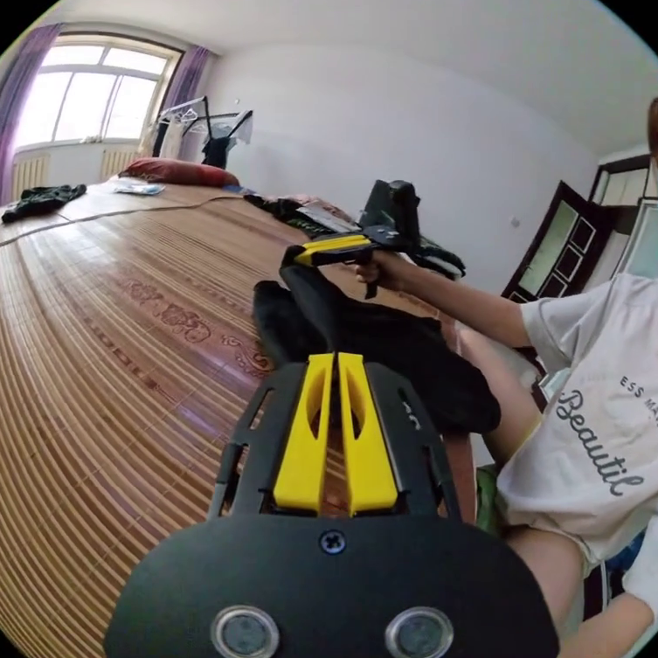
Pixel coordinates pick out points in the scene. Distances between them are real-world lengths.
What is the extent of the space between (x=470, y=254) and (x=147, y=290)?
6270 millimetres

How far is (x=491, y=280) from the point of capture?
5330 mm

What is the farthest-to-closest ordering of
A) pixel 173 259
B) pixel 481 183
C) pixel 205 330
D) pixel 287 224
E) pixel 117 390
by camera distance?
pixel 481 183 → pixel 287 224 → pixel 173 259 → pixel 205 330 → pixel 117 390

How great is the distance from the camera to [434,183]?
4830mm

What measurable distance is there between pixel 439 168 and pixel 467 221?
1.380 m

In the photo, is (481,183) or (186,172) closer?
(186,172)

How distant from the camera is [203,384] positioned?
20.09 inches

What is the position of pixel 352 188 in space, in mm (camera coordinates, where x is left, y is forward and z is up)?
(-540, 5349, 3322)

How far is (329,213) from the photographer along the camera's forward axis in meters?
2.131

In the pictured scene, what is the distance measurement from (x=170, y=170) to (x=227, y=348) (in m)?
2.714

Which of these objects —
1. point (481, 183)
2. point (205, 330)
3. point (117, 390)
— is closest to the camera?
point (117, 390)

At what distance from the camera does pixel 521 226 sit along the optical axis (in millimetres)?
4601

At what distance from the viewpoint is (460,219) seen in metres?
5.000

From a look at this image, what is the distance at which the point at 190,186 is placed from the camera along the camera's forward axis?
2.232m

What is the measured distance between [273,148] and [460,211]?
4718 millimetres

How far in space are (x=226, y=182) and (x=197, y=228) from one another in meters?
2.030

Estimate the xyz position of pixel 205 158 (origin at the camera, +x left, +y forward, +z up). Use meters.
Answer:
(2.649, 4.336, 3.773)

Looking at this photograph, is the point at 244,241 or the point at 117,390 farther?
the point at 244,241

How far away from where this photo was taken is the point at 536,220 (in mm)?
4409

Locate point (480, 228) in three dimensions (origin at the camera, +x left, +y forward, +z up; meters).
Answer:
(-3.497, 4.941, 2.435)

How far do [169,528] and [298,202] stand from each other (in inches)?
91.49

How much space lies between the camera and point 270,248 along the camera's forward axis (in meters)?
1.387

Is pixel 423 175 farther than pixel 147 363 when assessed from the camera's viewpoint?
Yes
